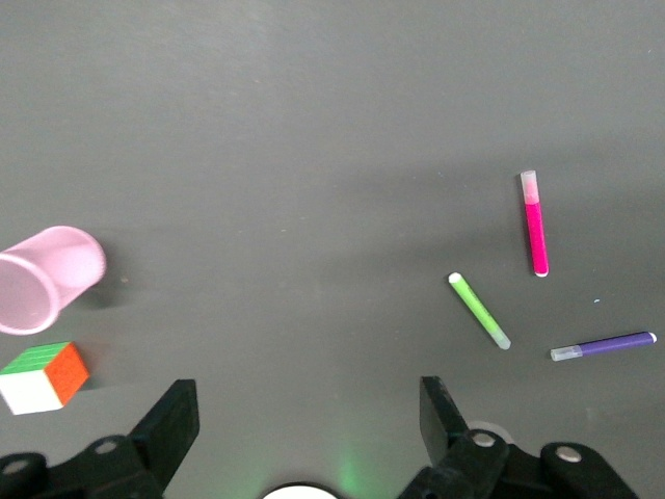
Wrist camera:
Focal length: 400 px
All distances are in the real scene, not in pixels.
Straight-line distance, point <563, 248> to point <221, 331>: 0.436 m.
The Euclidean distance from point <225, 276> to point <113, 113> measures 0.213 m.
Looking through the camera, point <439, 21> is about 0.387 m away.
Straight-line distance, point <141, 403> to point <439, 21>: 0.609 m.
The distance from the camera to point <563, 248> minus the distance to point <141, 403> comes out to -0.095 m.
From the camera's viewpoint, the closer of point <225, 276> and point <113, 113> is point <113, 113>.
